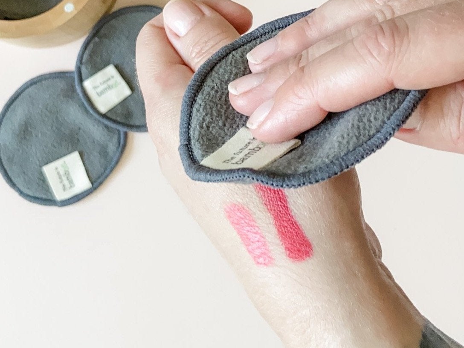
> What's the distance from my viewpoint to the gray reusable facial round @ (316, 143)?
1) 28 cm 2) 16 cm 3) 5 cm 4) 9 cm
1)
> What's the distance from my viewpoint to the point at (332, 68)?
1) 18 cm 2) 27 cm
2)
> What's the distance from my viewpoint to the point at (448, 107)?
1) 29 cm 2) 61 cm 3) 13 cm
1)
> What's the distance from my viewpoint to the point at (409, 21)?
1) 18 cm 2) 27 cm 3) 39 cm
2)
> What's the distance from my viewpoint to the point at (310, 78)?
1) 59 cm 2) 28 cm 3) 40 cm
2)
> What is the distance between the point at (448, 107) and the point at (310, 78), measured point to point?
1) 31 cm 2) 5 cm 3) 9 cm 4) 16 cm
2)
